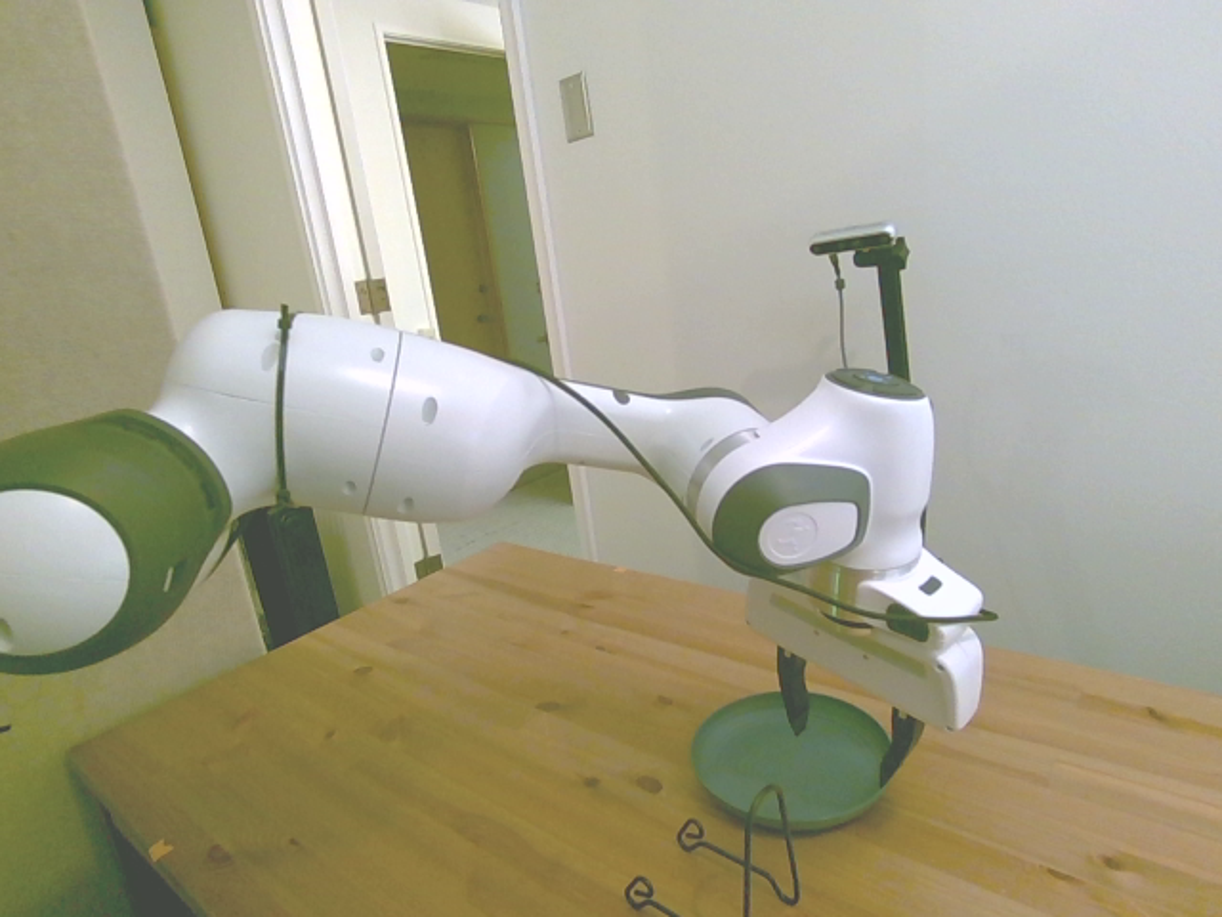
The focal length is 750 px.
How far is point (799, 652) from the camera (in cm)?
64.0
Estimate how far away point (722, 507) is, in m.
0.477
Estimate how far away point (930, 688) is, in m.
0.541
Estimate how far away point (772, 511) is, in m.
0.465
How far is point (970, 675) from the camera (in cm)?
52.1
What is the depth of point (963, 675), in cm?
51.5
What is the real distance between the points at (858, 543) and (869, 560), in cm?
3.8
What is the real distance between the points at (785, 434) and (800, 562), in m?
0.084
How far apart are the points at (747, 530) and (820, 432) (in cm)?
8.0
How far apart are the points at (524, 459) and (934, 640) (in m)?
0.307
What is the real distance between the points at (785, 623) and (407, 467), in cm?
37.9
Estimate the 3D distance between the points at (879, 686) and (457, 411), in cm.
39.8
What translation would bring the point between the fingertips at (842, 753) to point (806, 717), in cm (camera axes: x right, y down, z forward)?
-2.6, -2.4, 2.4
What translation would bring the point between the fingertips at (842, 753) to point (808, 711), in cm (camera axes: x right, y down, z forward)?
-2.4, -2.9, 2.3
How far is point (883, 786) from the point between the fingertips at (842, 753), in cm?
4.5
